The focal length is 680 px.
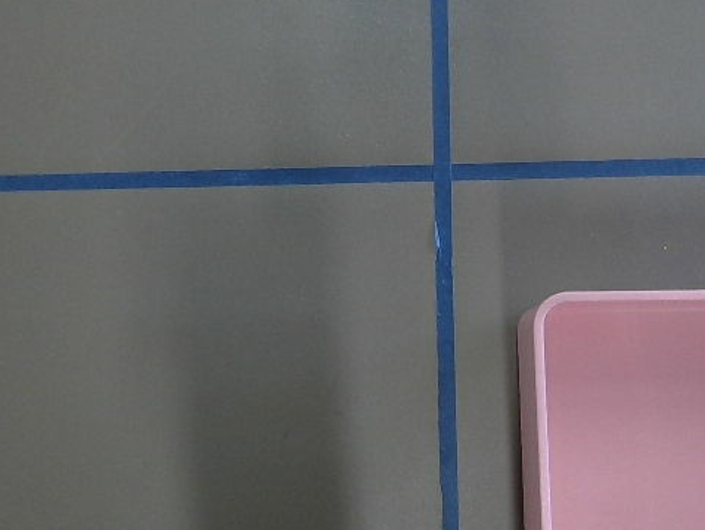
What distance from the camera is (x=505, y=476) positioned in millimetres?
393

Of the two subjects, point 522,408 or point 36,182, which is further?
point 36,182

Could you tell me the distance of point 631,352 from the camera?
38.7 centimetres

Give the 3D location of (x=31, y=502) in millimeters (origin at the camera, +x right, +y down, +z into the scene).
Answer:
(-188, 139, 413)

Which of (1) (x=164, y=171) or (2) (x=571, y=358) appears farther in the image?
(1) (x=164, y=171)

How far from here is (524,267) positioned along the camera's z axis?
15.61 inches

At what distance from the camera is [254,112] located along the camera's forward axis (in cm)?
41.2

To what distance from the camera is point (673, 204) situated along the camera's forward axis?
0.391 meters

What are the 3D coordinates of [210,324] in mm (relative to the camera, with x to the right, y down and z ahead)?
(-84, 35, 409)

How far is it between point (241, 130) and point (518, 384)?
223mm

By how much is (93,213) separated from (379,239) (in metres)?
0.174

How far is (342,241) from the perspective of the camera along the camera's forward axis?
15.96 inches

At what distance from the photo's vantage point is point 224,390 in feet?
1.336

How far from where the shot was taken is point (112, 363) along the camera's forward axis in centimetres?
41.3

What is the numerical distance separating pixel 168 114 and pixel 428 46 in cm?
16.3

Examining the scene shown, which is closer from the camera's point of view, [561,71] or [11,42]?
[561,71]

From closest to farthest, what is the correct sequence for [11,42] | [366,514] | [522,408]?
[522,408], [366,514], [11,42]

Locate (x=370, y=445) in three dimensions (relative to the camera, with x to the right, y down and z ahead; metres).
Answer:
(0.011, 0.104, 0.400)

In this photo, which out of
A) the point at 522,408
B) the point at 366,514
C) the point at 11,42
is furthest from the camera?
the point at 11,42

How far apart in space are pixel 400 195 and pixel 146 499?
23.2cm

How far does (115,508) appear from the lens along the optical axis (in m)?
0.409

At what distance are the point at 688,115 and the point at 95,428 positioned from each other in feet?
1.298

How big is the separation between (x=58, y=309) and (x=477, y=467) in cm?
26.4
